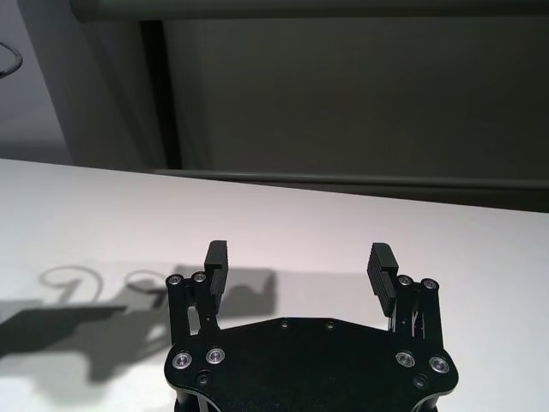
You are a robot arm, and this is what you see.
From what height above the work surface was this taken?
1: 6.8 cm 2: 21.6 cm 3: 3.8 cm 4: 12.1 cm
2
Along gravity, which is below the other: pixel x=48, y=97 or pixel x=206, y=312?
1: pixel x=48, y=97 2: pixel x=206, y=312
1
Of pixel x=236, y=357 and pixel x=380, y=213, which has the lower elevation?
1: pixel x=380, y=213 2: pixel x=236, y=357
1
